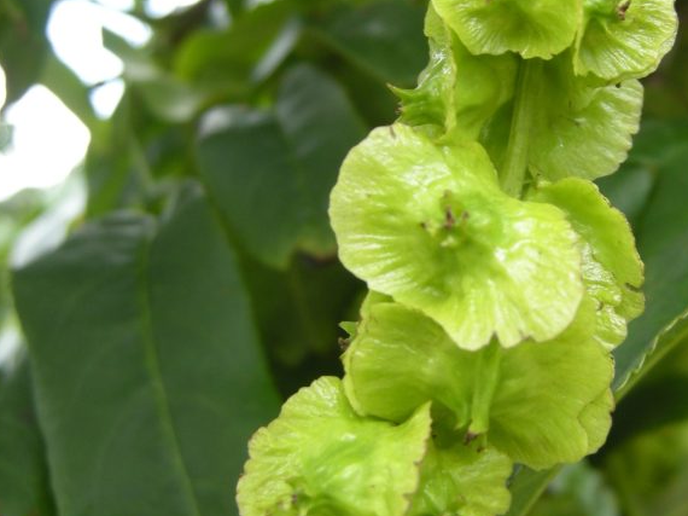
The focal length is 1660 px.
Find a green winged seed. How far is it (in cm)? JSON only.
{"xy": [485, 384], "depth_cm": 12.8}
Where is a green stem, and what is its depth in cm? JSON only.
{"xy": [522, 126], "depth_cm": 14.0}
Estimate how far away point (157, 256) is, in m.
0.203
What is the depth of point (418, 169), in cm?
13.2
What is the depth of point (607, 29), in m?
0.137
